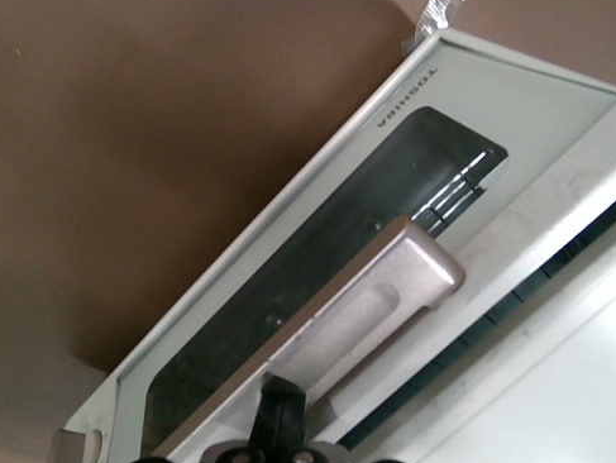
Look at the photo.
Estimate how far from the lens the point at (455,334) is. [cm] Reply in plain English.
That's 14.8 cm.
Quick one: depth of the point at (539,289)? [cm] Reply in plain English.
About 15.1 cm from the camera.
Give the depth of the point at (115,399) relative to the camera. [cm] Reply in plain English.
31.0 cm from the camera.
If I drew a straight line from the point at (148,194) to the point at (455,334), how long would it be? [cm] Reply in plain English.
About 21.9 cm apart.
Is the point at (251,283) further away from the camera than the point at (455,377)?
yes
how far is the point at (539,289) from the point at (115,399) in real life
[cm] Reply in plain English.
Just about 26.8 cm.
